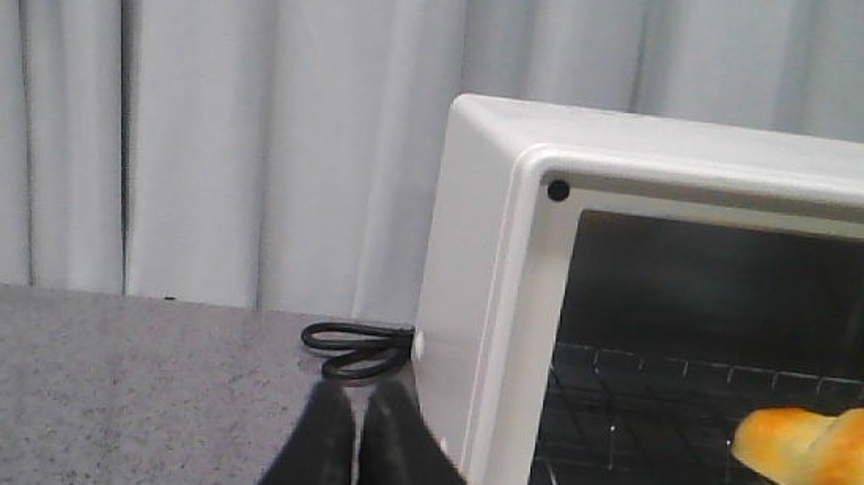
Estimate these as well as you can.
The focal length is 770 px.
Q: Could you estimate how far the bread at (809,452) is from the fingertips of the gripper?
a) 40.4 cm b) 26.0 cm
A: b
